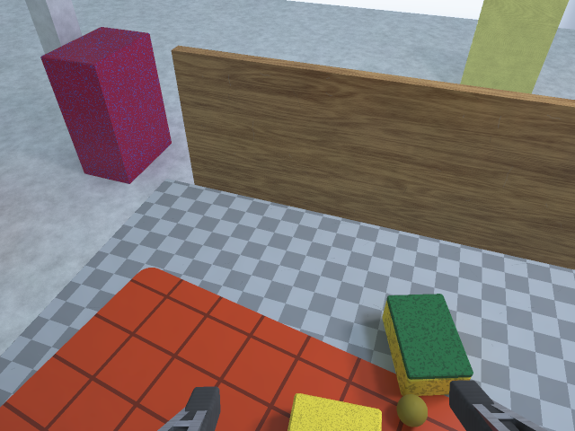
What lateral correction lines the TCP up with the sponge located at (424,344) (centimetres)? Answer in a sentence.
The arm's lateral step to align the jaws with the sponge located at (424,344) is 11.1 cm right.
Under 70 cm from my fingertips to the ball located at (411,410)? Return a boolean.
True
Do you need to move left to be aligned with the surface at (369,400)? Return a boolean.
False
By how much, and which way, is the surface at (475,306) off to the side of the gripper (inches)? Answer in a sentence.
To line the gripper up with the surface at (475,306), it needs to move 7.6 in right.
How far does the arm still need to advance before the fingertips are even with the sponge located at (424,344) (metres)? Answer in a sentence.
Along the gripper's pointing direction, the sponge located at (424,344) lies ahead of the fingertips by 0.272 m.
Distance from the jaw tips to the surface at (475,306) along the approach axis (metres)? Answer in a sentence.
Looking down the gripper's axis, the fingertips are behind the surface at (475,306) by 0.355 m.
